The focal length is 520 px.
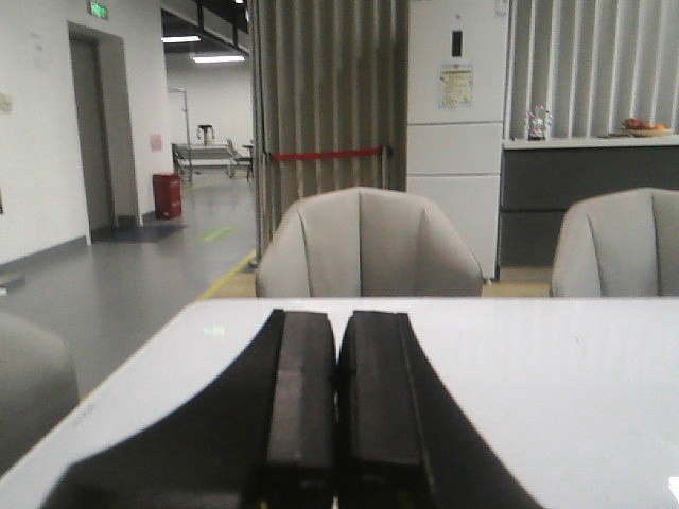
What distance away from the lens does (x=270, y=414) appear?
3.19 inches

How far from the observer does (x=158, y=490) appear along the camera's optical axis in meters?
0.06

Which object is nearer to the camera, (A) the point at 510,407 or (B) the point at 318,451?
(B) the point at 318,451

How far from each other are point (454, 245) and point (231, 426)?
1129 millimetres

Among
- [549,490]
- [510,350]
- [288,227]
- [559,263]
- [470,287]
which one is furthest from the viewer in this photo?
[288,227]

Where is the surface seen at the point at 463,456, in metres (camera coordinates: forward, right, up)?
(0.074, 0.017, -0.032)

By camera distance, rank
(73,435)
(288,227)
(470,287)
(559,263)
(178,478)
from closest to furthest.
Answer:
1. (178,478)
2. (73,435)
3. (559,263)
4. (470,287)
5. (288,227)

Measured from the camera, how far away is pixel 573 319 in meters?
0.83

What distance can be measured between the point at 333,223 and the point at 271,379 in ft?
3.82

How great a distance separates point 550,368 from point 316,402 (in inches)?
25.98

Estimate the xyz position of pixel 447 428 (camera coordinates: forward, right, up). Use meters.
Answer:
(0.080, 0.016, -0.030)

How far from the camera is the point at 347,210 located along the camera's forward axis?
50.01 inches

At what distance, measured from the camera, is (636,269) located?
109.7 centimetres

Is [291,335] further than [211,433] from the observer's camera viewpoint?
Yes

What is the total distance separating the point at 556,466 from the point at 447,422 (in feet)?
1.55

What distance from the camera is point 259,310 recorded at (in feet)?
3.02

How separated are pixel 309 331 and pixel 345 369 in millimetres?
14

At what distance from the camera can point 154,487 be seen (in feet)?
0.20

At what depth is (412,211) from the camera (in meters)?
1.24

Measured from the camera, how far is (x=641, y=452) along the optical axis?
494 mm

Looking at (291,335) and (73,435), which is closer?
(291,335)

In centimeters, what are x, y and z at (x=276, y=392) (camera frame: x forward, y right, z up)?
(8.6, -1.1, -2.7)

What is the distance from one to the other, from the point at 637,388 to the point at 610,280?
52.7 cm
